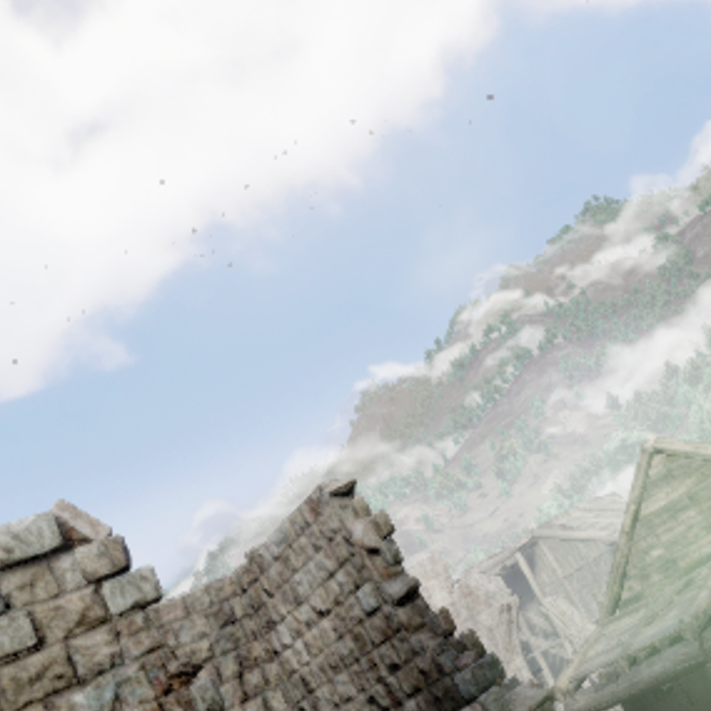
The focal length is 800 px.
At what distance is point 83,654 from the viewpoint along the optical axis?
26.6 feet

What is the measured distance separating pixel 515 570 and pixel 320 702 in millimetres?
37384

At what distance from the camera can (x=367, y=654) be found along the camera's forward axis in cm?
1216

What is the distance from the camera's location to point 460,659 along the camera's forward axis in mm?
10690

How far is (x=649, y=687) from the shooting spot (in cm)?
1618

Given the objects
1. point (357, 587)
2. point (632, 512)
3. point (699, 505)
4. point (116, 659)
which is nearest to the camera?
point (116, 659)

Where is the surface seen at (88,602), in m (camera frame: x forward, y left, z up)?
(8.39, 2.39, -2.34)

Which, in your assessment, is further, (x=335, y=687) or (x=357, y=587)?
(x=335, y=687)

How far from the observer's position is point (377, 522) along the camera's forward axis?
11930 mm

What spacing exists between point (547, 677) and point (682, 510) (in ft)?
101

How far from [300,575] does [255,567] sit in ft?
4.59

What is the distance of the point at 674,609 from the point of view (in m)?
16.8

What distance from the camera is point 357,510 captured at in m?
12.3

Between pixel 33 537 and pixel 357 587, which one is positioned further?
pixel 357 587

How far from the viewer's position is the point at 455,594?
36.3 metres

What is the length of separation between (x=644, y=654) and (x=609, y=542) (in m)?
28.1

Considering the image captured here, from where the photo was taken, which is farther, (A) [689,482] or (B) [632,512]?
(B) [632,512]

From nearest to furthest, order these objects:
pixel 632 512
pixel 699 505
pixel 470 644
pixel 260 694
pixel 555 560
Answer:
pixel 470 644
pixel 260 694
pixel 699 505
pixel 632 512
pixel 555 560

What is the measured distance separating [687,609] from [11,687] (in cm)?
1291

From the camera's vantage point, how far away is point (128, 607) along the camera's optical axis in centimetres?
845

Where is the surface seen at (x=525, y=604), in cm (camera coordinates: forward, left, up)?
(4823, -1068, -1530)

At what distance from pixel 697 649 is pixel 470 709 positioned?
315 inches

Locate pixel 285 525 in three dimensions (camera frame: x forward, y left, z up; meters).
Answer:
(13.43, 0.95, -2.73)
